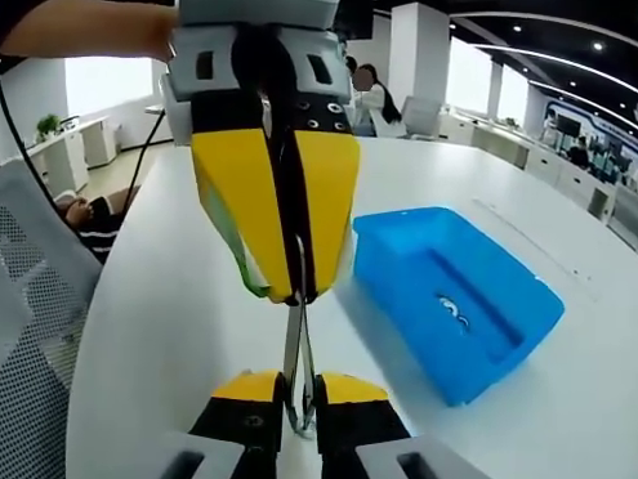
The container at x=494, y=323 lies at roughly 0.200 metres from the camera.
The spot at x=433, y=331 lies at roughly 0.156 metres from the camera.
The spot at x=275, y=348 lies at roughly 0.175 metres from the camera.
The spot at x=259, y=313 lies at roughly 0.201 metres from the camera.
